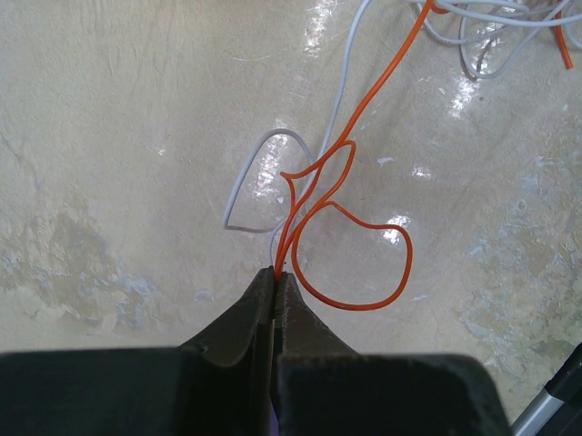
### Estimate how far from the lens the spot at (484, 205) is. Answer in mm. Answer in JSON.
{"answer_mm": 180}

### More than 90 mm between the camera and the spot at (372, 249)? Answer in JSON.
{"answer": true}

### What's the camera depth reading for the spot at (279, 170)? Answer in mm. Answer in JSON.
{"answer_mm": 191}

